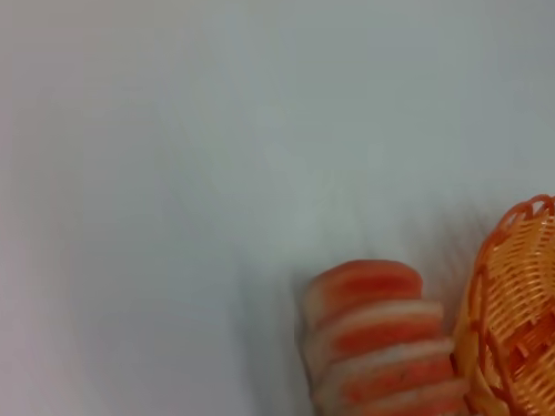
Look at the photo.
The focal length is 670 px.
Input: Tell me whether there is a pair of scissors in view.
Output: No, there are no scissors in view.
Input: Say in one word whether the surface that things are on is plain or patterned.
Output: Plain
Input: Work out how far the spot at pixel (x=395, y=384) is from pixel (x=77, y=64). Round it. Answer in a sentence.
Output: Pixel (x=77, y=64) lies at a distance from the spot at pixel (x=395, y=384) of about 16 cm.
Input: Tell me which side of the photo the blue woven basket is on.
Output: The woven basket is on the right side, but it is orange, not blue.
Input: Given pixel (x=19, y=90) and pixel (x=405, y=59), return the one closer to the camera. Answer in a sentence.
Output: Pixel (x=19, y=90) and pixel (x=405, y=59) differ in depth, and the closer of them is pixel (x=19, y=90).
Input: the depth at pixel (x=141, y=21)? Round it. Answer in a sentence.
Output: The camera is separated from pixel (x=141, y=21) by 29 cm.
